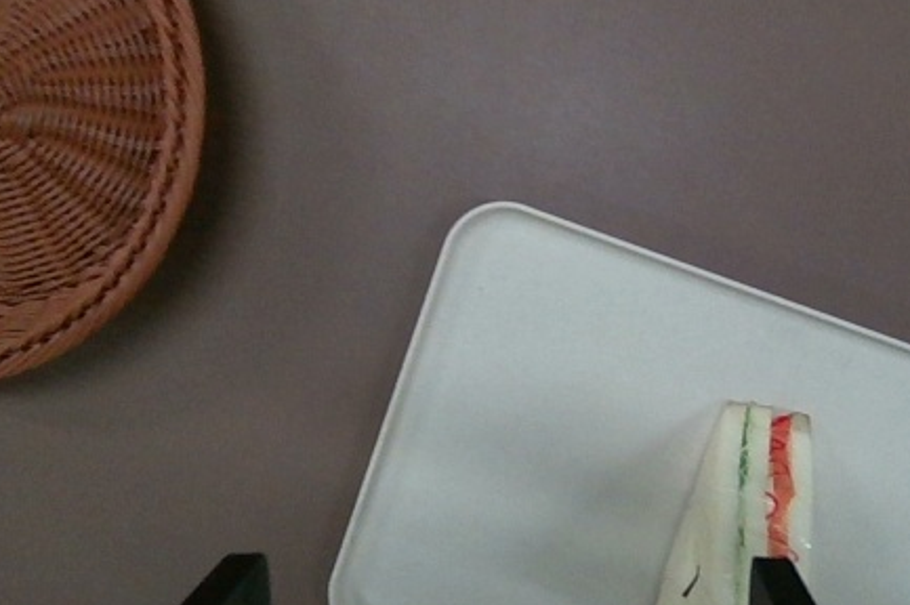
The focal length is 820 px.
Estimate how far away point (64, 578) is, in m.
0.468
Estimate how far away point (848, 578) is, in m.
0.459
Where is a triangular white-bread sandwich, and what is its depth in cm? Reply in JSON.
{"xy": [751, 501], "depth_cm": 41.1}
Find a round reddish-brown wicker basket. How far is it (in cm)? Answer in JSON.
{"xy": [51, 64], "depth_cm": 42.9}
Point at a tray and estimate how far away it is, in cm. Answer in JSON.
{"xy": [574, 364], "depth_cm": 45.3}
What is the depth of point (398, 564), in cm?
46.1
